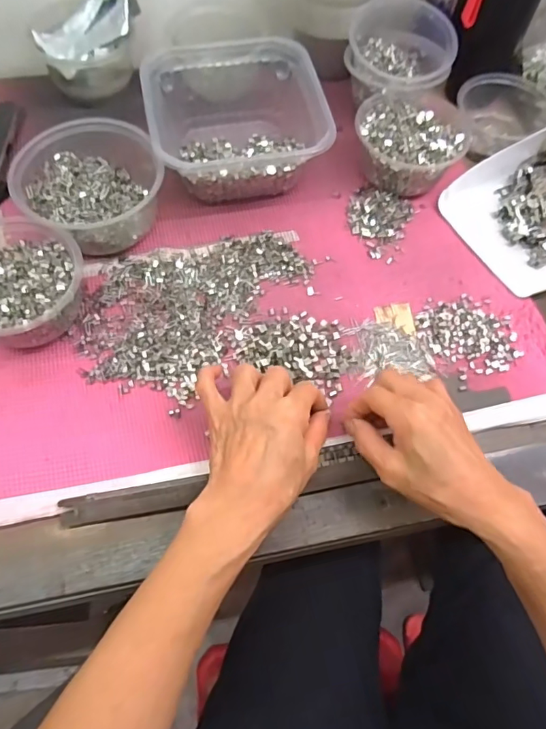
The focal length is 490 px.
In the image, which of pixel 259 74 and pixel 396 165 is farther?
pixel 259 74

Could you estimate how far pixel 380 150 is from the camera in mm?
487

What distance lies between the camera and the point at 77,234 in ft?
1.45

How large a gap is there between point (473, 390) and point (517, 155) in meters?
0.28

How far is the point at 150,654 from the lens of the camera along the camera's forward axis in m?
0.29

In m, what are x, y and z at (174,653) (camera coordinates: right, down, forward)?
(-0.059, 0.172, 0.293)

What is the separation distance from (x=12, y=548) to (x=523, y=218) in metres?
0.56

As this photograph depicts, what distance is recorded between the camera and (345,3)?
0.53 metres

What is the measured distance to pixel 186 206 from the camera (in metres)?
0.50

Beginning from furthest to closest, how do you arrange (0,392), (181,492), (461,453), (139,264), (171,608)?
1. (139,264)
2. (0,392)
3. (181,492)
4. (461,453)
5. (171,608)

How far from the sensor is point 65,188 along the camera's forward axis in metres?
0.46

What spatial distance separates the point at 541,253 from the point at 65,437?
48.2 cm

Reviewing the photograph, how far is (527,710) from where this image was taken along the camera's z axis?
468mm

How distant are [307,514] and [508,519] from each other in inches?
5.88

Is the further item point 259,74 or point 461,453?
point 259,74

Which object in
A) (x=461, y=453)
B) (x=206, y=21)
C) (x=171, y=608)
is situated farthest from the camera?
(x=206, y=21)

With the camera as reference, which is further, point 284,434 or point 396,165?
point 396,165

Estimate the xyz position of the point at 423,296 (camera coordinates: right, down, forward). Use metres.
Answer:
(0.146, -0.066, 0.475)

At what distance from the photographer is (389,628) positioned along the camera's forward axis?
3.118 ft

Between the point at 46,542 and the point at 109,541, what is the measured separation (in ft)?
0.15

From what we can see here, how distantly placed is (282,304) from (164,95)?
0.26m

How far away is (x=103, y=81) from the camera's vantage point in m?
0.56

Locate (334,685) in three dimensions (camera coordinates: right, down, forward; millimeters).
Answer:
(59, 308, 470)
